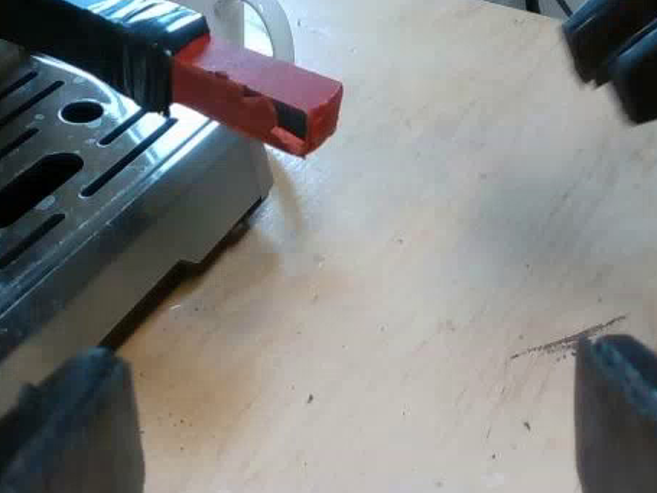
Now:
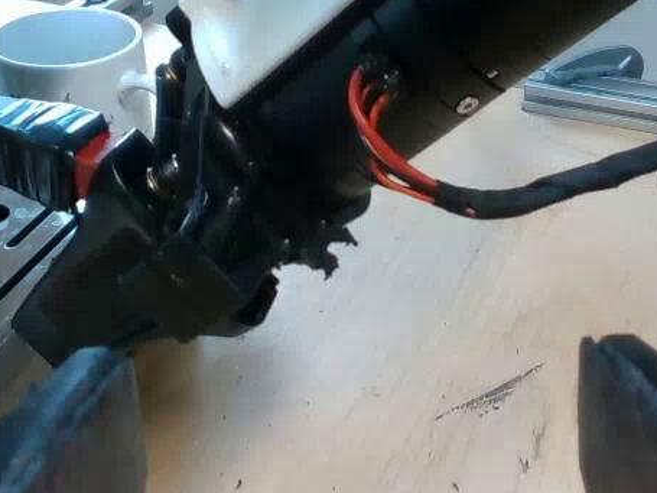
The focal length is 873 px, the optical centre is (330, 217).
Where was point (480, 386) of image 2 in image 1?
[559, 331]
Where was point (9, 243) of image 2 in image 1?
[102, 141]
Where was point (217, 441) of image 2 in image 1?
[290, 356]
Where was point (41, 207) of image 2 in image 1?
[135, 107]
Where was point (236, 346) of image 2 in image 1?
[314, 266]
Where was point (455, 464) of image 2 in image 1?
[528, 404]
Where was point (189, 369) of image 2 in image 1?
[268, 283]
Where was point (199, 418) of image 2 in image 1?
[274, 332]
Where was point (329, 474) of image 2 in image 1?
[400, 400]
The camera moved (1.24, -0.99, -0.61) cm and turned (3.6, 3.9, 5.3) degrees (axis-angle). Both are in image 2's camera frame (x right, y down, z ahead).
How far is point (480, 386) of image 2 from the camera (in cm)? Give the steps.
In image 1: (559, 331)
Lens distortion: small
Corrected for the turn = (559, 331) rotated by (-3.6, -3.9, -5.3) degrees = (510, 366)
Parallax in x = 510 - 480 = 30 px
Pixels from centre = 510 - 330 = 180 px
Depth = (focal length * move right - pixels from centre * move ahead) / parallax = (873 * 1.24 - 180 * (-0.61)) / 30 = (1082.52 - (-109.8)) / 30 = 1192.32 / 30 = 39.7 cm
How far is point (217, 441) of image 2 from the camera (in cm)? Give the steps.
In image 1: (290, 356)
Lens distortion: small
Corrected for the turn = (290, 356) rotated by (-3.6, -3.9, -5.3) degrees = (245, 420)
Parallax in x = 245 - 217 = 28 px
Pixels from centre = 245 - 330 = -85 px
Depth = (focal length * move right - pixels from centre * move ahead) / parallax = (873 * 1.24 - (-85) * (-0.61)) / 28 = (1082.52 - 51.85) / 28 = 1030.67 / 28 = 36.8 cm
